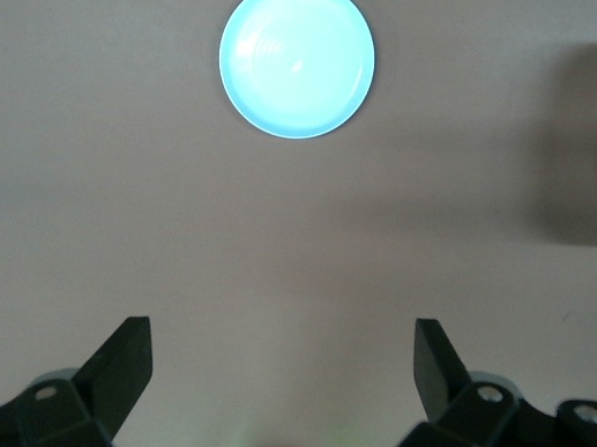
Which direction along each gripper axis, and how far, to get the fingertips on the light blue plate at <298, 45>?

left 0.5 cm, up 18.5 cm and forward 39.7 cm

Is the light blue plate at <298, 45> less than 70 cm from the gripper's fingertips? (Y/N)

Y

